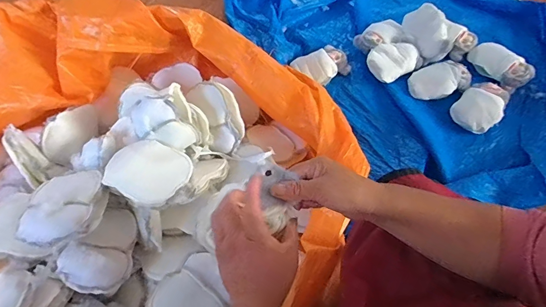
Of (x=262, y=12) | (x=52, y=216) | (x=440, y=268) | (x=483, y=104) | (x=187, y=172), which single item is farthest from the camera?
(x=262, y=12)

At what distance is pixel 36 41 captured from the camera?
2.889 feet

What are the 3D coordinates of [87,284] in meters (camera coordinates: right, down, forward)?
(-0.331, 0.233, 0.624)

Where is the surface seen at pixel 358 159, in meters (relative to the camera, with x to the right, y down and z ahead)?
(0.188, 0.014, 0.773)

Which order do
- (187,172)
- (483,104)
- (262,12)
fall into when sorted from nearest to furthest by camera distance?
(187,172)
(483,104)
(262,12)

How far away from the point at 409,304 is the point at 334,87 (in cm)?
76.3

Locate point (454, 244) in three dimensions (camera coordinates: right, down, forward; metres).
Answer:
(0.214, 0.107, 0.414)

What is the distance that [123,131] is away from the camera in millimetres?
811

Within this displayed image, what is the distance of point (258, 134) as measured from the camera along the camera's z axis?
91.4 cm

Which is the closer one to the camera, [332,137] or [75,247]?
[75,247]

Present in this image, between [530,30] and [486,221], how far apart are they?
1.024 m

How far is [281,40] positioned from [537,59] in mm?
795

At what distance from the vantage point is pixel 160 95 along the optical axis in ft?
2.460

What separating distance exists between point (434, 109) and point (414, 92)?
8.1 centimetres

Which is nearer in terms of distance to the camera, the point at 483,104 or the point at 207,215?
the point at 207,215

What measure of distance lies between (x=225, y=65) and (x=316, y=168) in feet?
1.677

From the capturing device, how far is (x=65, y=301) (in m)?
0.618

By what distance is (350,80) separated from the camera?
1089 millimetres

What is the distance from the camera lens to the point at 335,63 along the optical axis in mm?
1091

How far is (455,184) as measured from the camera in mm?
837

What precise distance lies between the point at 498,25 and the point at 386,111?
523mm

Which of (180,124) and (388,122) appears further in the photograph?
(388,122)

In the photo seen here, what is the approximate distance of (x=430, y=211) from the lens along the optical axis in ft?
1.335
